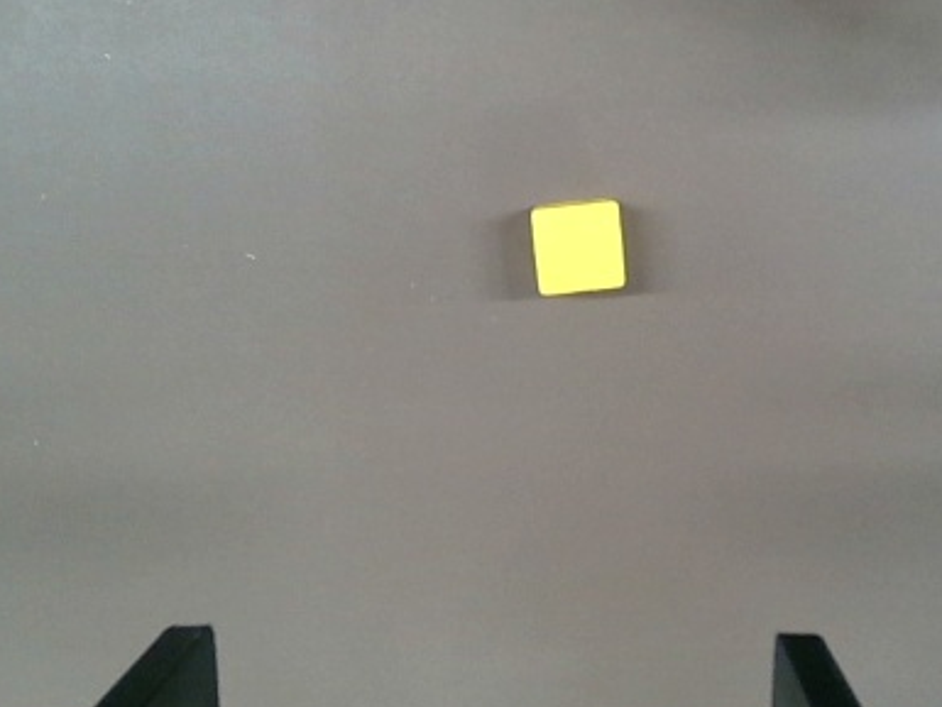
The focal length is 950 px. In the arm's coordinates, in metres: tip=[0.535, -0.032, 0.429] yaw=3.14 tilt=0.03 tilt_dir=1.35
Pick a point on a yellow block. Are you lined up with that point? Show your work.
Yellow block: pixel (578, 240)
Spot straight below the gripper: (546, 309)
Offset right in the picture ≈ 0.020 m
Offset up in the picture ≈ 0.046 m
Picture right, in the arm's axes = (cos(yaw), sin(yaw)) = (cos(3.14), sin(3.14)) = (-1.000, 0.002)
Picture up, in the arm's axes = (-sin(yaw), cos(yaw)) = (-0.002, -1.000)
Move = offset right × picture right + offset up × picture up = 0.020 × (-1.000, 0.002) + 0.046 × (-0.002, -1.000) = (-0.020, -0.046) m
New position = tip + move = (0.535, -0.032) + (-0.020, -0.046) = (0.515, -0.078) m
Length of the move = √((-0.020)² + (-0.046)²) = 0.050 m
Lined up (within 0.02 m)? 0.050 ≥ 0.02, so no
